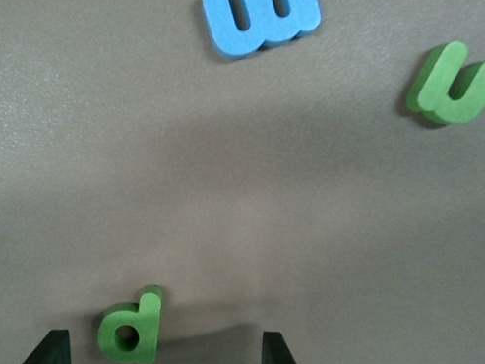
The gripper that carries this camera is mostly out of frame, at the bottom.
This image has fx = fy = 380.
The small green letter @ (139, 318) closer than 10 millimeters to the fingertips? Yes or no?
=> no
